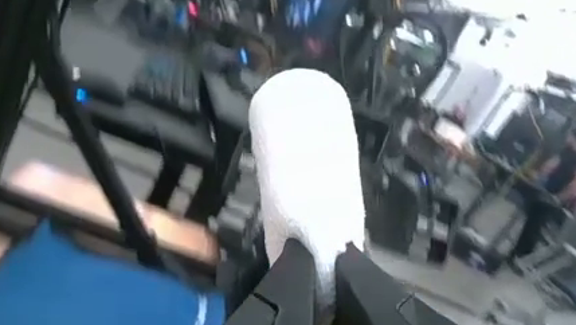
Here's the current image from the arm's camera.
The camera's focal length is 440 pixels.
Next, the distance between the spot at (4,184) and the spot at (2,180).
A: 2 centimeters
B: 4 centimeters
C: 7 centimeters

A: 2 centimeters

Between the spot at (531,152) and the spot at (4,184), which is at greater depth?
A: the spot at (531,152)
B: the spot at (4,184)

A: the spot at (531,152)

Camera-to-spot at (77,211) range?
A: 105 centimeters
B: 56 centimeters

B: 56 centimeters

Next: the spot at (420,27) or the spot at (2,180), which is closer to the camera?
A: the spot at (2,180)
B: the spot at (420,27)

A: the spot at (2,180)

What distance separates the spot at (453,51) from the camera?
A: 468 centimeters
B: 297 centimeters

A: 468 centimeters

